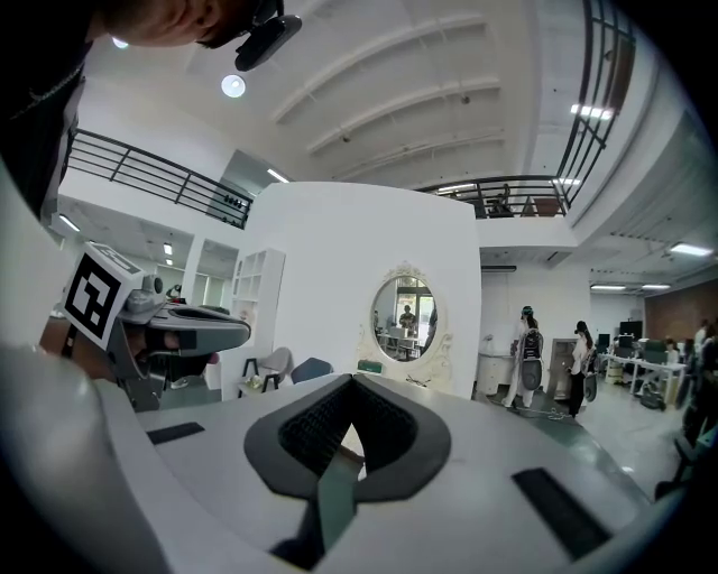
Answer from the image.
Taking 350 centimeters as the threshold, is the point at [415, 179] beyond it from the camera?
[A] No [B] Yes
B
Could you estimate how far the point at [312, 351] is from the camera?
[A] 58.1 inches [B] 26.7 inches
A
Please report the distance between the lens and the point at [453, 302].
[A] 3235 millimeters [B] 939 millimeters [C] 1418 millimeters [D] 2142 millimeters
B
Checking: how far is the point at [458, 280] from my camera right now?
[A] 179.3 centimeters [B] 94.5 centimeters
B
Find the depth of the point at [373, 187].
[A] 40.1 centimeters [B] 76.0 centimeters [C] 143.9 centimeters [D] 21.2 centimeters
C
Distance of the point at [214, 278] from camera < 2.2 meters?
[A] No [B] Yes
A
